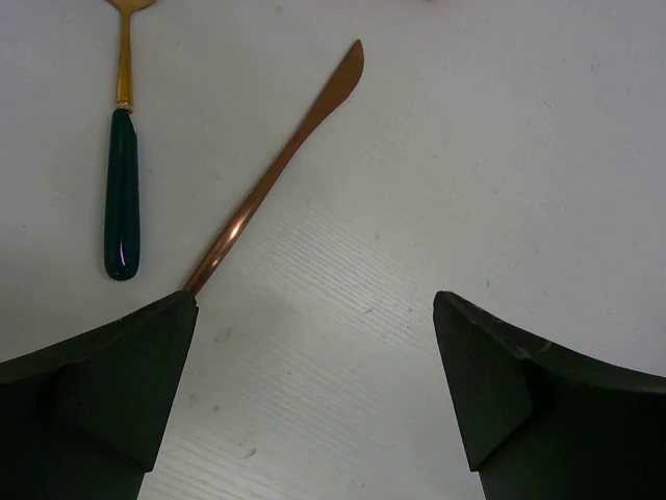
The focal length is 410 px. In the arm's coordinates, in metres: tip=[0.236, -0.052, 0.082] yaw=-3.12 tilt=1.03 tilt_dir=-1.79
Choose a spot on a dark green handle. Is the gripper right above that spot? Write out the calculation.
Dark green handle: at (121, 188)
Going straight down, the gripper lands at: (272, 298)
Gap right in the image ≈ -0.076 m
Gap up in the image ≈ 0.053 m
Image right, in the arm's axes = (cos(yaw), sin(yaw)) = (cos(-3.12), sin(-3.12)) = (-1.000, -0.022)
Image up, in the arm's axes = (-sin(yaw), cos(yaw)) = (0.022, -1.000)
Move = gap right * image right + gap up * image up = -0.076 * (-1.000, -0.022) + 0.053 * (0.022, -1.000) = (0.077, -0.051) m
Goal = tip + move = (0.236, -0.052) + (0.077, -0.051) = (0.313, -0.103) m
Distance to move = sqrt(0.077^2 + (-0.051)^2) = 0.092 m
Lined up (within 0.02 m)? 0.092 >= 0.02, so no
